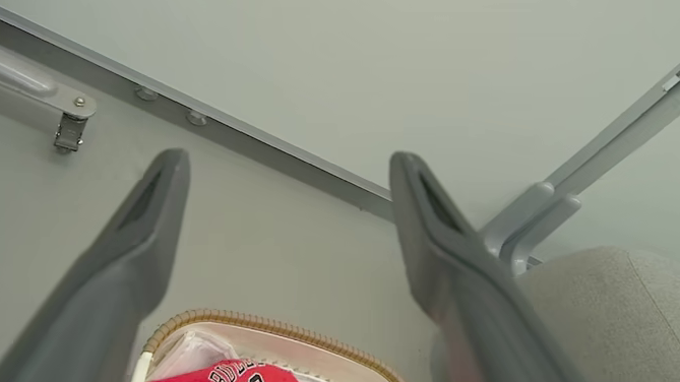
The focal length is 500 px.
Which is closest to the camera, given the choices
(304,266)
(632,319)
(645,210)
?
(632,319)

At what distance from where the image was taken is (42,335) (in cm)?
6.2

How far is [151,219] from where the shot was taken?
0.264 feet

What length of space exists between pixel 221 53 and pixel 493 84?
1.341 ft

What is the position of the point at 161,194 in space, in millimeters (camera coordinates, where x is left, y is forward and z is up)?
(32, 85, -1)

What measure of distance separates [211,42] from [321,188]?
1.163 feet

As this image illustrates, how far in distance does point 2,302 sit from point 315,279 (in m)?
0.423

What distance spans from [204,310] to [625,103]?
0.704 meters

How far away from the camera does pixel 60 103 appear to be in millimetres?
602

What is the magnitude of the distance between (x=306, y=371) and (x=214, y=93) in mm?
428

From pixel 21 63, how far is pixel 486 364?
0.690 metres

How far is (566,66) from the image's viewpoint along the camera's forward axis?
74.9 centimetres

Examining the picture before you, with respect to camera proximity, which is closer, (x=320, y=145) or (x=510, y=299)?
(x=510, y=299)

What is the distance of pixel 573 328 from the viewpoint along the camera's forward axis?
0.613m

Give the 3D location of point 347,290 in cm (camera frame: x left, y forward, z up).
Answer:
(-0.9, 79.4, -15.1)

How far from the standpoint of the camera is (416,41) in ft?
2.314

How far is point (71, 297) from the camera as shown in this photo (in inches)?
2.62

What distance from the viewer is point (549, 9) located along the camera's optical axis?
68.6 centimetres

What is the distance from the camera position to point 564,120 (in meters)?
0.816

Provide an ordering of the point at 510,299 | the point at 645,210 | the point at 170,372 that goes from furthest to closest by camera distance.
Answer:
the point at 645,210 → the point at 170,372 → the point at 510,299

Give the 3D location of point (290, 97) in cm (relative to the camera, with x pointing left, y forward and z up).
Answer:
(7.7, 75.8, 14.7)

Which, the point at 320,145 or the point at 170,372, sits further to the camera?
the point at 320,145

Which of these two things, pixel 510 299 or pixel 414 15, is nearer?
pixel 510 299
